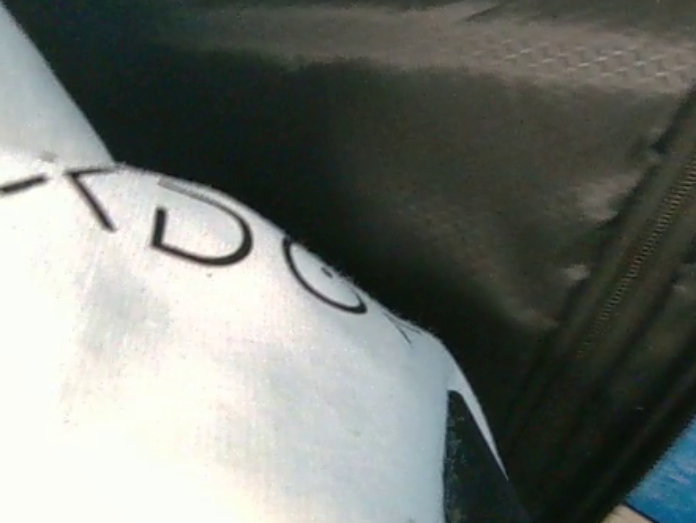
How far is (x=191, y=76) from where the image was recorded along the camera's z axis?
0.821 ft

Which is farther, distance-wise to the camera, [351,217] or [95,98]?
[95,98]

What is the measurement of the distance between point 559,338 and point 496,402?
0.03m

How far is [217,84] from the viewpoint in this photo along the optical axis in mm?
245

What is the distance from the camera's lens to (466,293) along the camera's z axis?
21.3 cm

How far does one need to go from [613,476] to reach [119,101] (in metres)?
0.24

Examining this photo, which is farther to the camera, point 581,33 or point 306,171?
point 306,171

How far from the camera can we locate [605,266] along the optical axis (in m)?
0.19

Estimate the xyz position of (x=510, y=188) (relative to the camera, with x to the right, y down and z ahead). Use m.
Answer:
(0.053, -0.024, 0.198)

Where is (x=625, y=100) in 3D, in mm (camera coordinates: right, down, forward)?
(83, -48, 176)

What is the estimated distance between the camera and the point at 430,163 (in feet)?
0.69

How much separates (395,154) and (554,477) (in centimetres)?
12.3

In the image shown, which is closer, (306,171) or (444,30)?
(444,30)

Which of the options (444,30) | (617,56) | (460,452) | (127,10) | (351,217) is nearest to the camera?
(460,452)

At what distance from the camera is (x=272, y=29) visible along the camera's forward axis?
0.23 meters

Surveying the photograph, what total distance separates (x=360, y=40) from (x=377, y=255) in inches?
3.04

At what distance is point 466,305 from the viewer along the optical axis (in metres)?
0.21

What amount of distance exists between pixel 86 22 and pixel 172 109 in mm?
60

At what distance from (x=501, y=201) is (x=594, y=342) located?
0.178ft

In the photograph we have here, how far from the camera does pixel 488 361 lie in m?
0.22

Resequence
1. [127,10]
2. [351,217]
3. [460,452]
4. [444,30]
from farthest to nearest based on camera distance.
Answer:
[127,10], [351,217], [444,30], [460,452]

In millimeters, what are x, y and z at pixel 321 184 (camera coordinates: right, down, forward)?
(-10, -29, 232)

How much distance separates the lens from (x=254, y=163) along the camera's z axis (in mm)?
244
